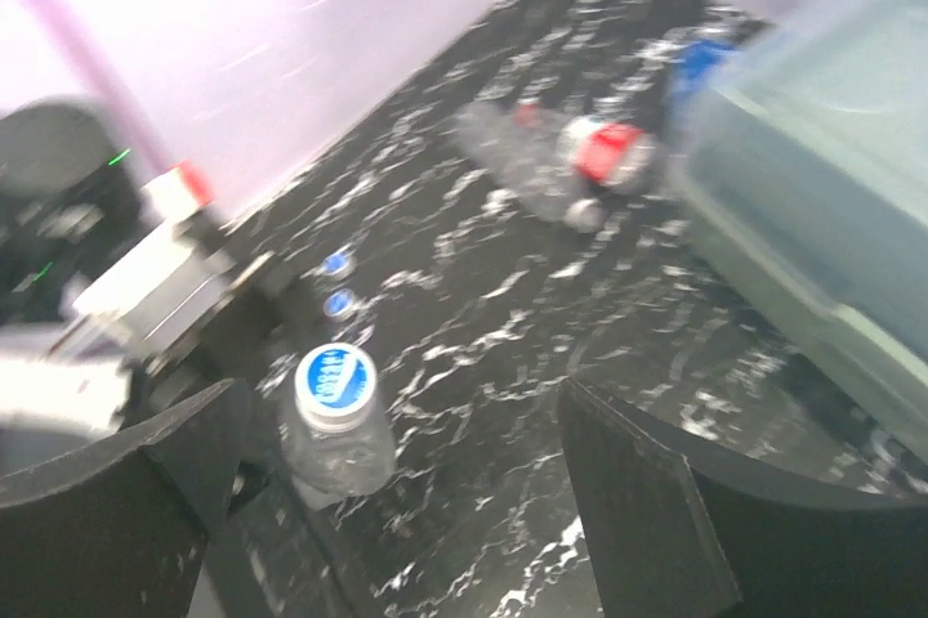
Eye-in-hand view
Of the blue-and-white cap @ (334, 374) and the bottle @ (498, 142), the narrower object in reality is the blue-and-white cap.
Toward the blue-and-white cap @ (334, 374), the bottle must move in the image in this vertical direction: down.
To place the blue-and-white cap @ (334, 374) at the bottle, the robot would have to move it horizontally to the right in the image.
